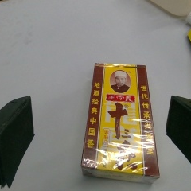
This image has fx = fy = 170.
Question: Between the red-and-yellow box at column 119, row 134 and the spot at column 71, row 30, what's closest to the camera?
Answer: That's the red-and-yellow box at column 119, row 134.

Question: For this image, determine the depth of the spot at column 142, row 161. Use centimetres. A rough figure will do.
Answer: The depth is 14cm.

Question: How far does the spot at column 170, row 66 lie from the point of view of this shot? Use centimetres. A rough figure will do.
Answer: The depth is 24cm.

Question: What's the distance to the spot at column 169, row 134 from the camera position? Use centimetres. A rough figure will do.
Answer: Approximately 10cm.

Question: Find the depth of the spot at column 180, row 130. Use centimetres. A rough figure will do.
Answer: The camera is 9cm from the spot at column 180, row 130.

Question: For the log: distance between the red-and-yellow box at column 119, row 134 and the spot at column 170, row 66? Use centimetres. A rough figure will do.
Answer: Close to 14cm.

